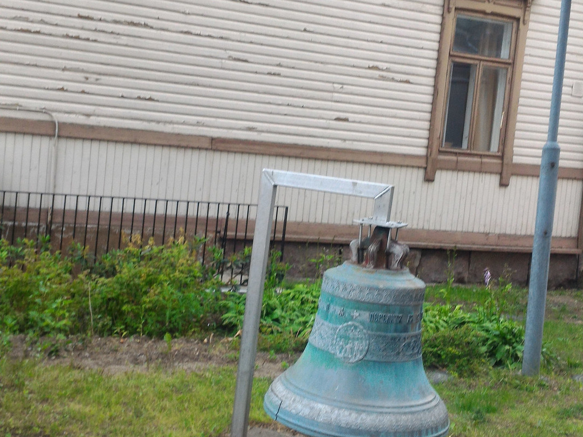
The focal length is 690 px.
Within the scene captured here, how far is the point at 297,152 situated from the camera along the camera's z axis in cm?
938

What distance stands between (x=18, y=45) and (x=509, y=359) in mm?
6486

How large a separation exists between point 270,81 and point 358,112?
1.34 metres

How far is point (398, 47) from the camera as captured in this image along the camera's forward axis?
9751mm

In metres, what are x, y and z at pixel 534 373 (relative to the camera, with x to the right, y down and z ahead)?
(1.99, 1.27, 5.67)

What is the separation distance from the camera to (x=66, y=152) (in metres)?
8.47

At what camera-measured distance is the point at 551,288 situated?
1092 cm

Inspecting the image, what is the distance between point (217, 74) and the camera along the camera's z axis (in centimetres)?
900

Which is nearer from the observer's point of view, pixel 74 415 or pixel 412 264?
pixel 74 415

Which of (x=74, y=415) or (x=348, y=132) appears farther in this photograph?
(x=348, y=132)

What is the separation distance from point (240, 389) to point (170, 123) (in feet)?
20.6

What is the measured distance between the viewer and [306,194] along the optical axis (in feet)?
31.2

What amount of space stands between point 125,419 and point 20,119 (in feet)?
17.1

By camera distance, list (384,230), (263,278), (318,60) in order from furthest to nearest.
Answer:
1. (318,60)
2. (263,278)
3. (384,230)

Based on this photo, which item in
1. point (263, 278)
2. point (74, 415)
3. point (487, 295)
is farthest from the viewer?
point (487, 295)

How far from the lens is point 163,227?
859cm

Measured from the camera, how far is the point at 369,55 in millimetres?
9649

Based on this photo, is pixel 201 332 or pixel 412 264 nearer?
pixel 201 332

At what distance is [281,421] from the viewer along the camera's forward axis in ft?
8.23

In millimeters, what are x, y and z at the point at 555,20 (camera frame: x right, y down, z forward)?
(3972, -2989, 10423)

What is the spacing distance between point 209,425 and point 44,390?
1134 mm

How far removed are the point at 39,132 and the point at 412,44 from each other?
5169mm

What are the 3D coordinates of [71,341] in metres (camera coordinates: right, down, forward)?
(-1.72, 0.96, 5.41)
